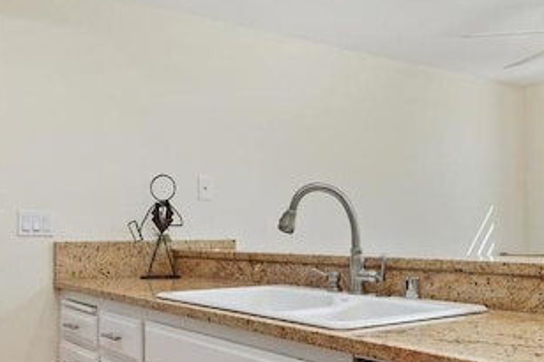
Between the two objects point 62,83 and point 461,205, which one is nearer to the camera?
point 62,83

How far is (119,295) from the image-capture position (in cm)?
183

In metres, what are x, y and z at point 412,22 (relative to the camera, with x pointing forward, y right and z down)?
(3.35, 0.72, -0.83)

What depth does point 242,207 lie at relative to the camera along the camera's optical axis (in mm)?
3118

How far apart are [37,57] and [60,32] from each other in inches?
6.6

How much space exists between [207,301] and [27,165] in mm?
1147

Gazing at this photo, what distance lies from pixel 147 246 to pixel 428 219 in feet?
7.01

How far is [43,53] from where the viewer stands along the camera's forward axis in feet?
8.14

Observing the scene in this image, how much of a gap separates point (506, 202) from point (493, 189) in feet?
0.58

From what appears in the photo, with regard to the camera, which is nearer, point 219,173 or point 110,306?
point 110,306

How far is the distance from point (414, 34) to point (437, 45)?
281mm

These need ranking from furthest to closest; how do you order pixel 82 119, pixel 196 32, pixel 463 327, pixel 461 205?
1. pixel 461 205
2. pixel 196 32
3. pixel 82 119
4. pixel 463 327

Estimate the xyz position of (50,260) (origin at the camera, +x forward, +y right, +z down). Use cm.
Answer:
(239, -95, 34)

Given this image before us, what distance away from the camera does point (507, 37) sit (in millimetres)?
3686

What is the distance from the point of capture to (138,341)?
1.74 metres

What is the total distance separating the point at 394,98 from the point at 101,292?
2.61 metres

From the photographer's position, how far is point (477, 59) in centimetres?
408

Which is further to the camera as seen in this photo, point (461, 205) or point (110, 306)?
point (461, 205)

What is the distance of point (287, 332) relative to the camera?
1.21 metres

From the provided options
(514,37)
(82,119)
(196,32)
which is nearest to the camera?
(82,119)

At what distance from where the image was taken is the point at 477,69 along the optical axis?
4347mm

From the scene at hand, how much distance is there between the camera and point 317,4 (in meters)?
3.01

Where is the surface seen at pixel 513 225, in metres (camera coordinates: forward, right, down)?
(4.71, 1.78, 0.35)
